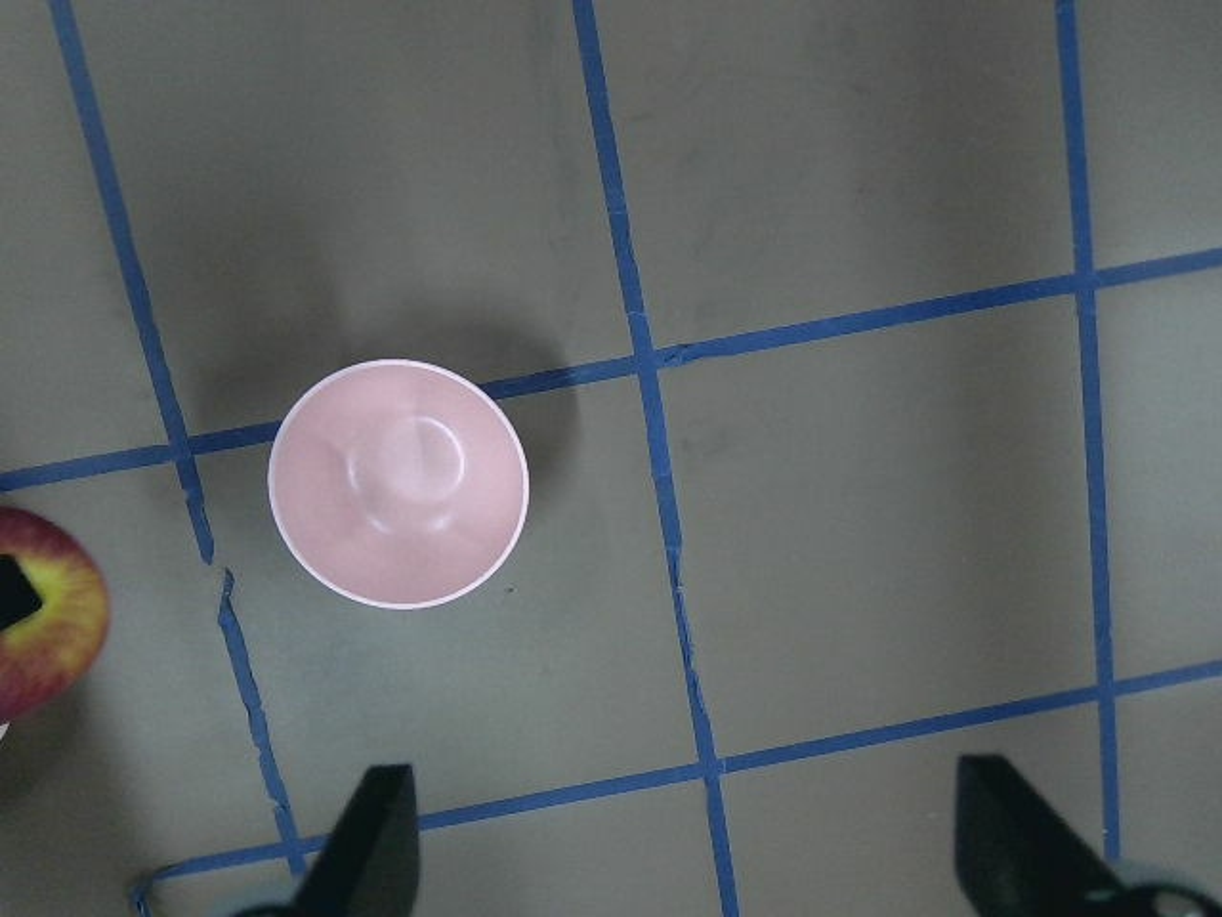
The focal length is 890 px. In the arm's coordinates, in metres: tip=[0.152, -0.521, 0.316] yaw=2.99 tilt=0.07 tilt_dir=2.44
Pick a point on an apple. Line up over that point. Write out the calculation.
Apple: at (52, 587)
Where the gripper would land: (606, 487)
Offset right in the picture ≈ -0.224 m
Offset up in the picture ≈ -0.013 m
Picture right, in the arm's axes = (cos(yaw), sin(yaw)) = (cos(2.99), sin(2.99)) = (-0.989, 0.151)
Picture up, in the arm's axes = (-sin(yaw), cos(yaw)) = (-0.151, -0.989)
Move = offset right × picture right + offset up × picture up = -0.224 × (-0.989, 0.151) + (-0.013) × (-0.151, -0.989) = (0.223, -0.021) m
New position = tip + move = (0.152, -0.521) + (0.223, -0.021) = (0.375, -0.542) m
Distance to move = √(0.223² + (-0.021)²) = 0.224 m
Lined up before moving (within 0.02 m)? 0.224 ≥ 0.02, so no
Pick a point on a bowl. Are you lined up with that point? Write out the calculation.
Bowl: at (396, 469)
Where the gripper would land: (606, 487)
Offset right in the picture ≈ -0.109 m
Offset up in the picture ≈ 0.014 m
Picture right, in the arm's axes = (cos(yaw), sin(yaw)) = (cos(2.99), sin(2.99)) = (-0.989, 0.151)
Picture up, in the arm's axes = (-sin(yaw), cos(yaw)) = (-0.151, -0.989)
Move = offset right × picture right + offset up × picture up = -0.109 × (-0.989, 0.151) + 0.014 × (-0.151, -0.989) = (0.106, -0.030) m
New position = tip + move = (0.152, -0.521) + (0.106, -0.030) = (0.258, -0.551) m
Distance to move = √(0.106² + (-0.030)²) = 0.110 m
Lined up (within 0.02 m)? 0.110 ≥ 0.02, so no
